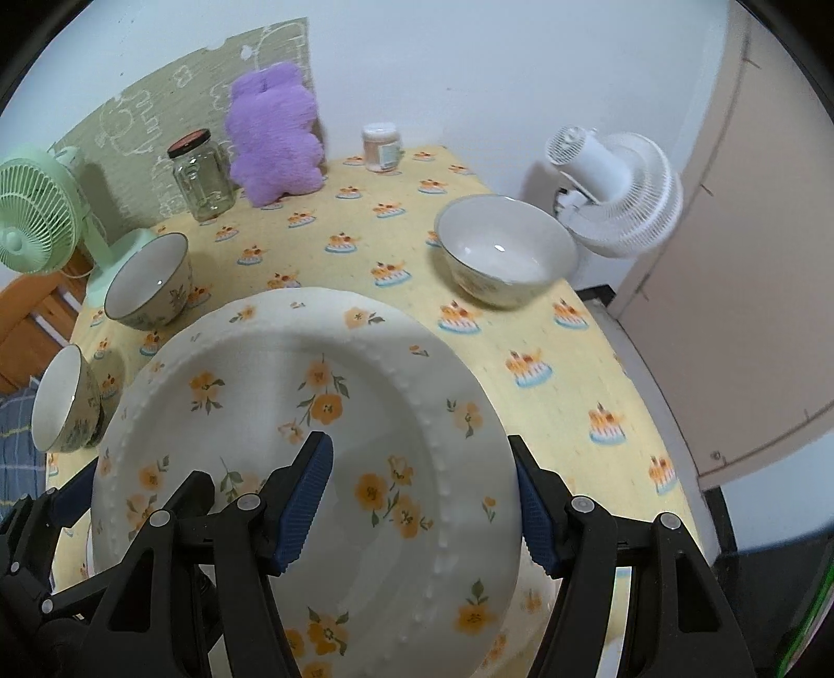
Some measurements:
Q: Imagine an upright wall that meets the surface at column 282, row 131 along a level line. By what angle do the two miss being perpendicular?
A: 63°
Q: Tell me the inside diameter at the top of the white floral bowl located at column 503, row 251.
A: 0.12 metres
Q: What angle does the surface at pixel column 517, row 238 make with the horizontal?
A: 55°
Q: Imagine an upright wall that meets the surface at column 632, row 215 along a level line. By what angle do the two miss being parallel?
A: 29°
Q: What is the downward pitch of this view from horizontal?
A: 57°
